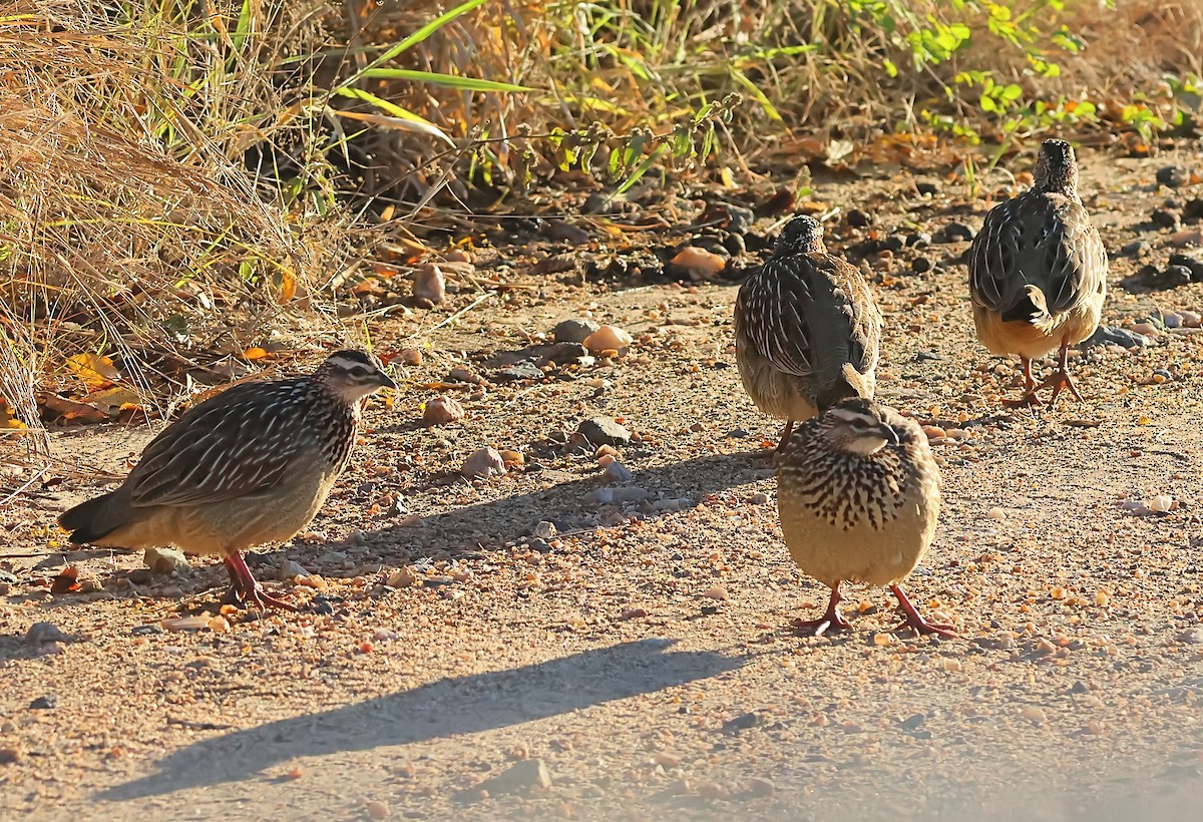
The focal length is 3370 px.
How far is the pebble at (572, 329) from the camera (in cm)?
1640.6
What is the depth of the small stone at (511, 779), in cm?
860.2
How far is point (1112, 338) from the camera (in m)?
16.64
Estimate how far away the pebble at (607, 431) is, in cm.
1407.0
